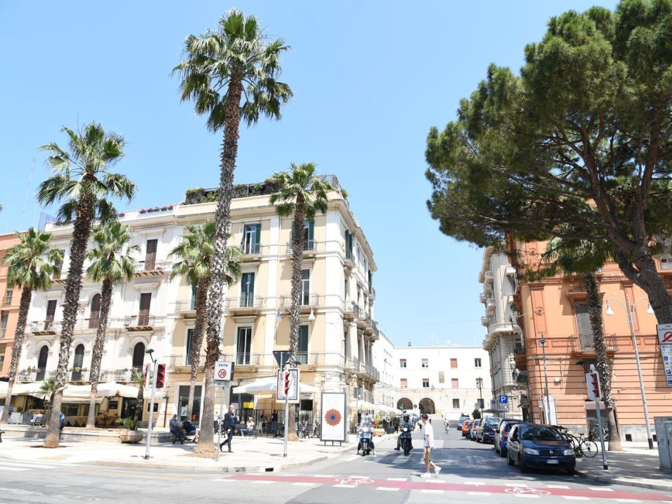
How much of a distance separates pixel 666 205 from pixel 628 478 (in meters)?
8.56

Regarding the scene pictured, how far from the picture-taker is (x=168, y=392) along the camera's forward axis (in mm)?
34063

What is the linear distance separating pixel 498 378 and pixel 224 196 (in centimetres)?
4617

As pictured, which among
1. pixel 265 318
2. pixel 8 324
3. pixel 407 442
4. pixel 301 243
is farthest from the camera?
pixel 8 324

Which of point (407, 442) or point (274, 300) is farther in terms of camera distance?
point (274, 300)

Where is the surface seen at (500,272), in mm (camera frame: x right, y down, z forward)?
(17291, 2212, 53539)

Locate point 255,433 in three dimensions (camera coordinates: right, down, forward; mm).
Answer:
(-4696, 10516, 29116)

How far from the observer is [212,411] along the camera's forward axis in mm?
17232

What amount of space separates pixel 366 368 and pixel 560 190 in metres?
27.5

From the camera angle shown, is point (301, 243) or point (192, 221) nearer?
point (301, 243)

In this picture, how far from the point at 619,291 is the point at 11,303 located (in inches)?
1825

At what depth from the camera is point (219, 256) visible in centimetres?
1803

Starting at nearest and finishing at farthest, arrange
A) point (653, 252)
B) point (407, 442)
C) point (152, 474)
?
point (152, 474), point (653, 252), point (407, 442)

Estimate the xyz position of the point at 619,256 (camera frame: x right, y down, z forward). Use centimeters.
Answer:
(909, 14, 1634)

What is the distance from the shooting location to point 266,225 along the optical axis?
36.5m

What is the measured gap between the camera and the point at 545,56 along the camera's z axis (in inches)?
521

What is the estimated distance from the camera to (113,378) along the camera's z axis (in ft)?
117

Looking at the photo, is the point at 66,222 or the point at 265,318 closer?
the point at 66,222

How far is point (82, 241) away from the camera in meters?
20.4

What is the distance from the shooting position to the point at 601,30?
14164 millimetres

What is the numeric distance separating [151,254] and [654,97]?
33605mm

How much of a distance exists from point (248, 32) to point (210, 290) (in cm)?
993

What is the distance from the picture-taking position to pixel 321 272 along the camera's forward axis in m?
34.5
